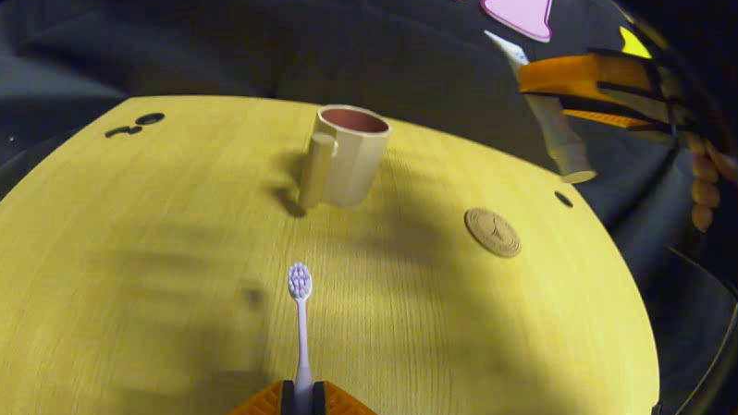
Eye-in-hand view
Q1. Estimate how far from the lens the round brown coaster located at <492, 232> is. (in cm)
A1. 36.8 cm

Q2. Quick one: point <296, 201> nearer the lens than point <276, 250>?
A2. No

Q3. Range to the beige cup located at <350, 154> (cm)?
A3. 25.1 cm

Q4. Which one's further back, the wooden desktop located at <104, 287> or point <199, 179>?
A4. Point <199, 179>

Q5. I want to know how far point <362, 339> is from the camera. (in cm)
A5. 19.8 cm

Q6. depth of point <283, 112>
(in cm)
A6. 46.8 cm

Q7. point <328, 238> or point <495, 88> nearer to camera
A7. Point <328, 238>

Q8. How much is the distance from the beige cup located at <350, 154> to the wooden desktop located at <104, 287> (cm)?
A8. 24.0 cm

